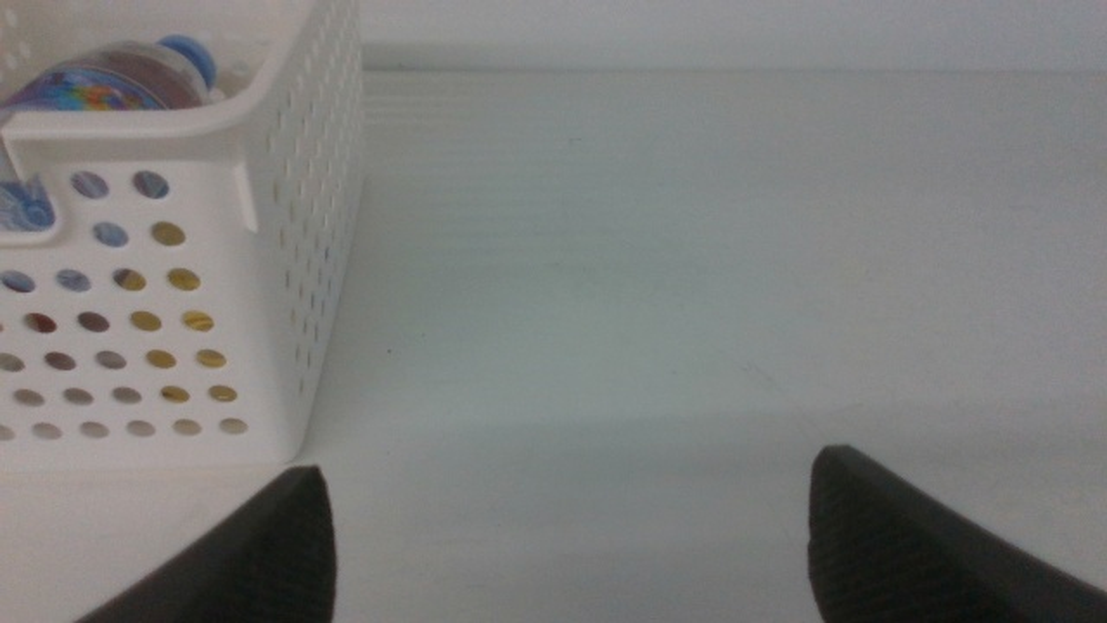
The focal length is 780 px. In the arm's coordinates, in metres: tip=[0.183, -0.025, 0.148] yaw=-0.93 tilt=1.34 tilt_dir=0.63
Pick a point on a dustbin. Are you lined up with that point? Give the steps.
Dustbin: pixel (192, 258)
Where the gripper would land if lowered vertically: below the image
Offset right in the image ≈ -0.105 m
Offset up in the image ≈ 0.115 m
Image right, in the arm's axes = (cos(yaw), sin(yaw)) = (cos(-0.93), sin(-0.93)) = (0.598, -0.802)
Image up, in the arm's axes = (-sin(yaw), cos(yaw)) = (0.802, 0.598)
Move = offset right × image right + offset up × image up = -0.105 × (0.598, -0.802) + 0.115 × (0.802, 0.598) = (0.029, 0.153) m
Target = tip + move = (0.183, -0.025) + (0.029, 0.153) = (0.212, 0.128) m
Length of the move = √(0.029² + 0.153²) = 0.156 m
Lined up (within 0.02 m)? 0.156 ≥ 0.02, so no
